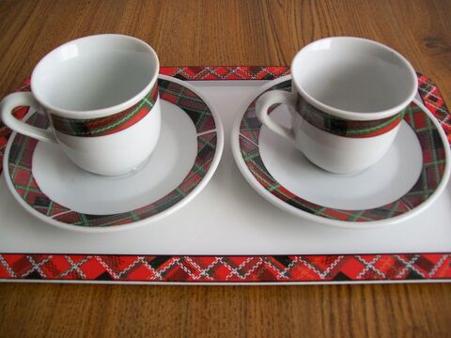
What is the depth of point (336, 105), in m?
0.215
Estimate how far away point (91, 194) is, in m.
0.258
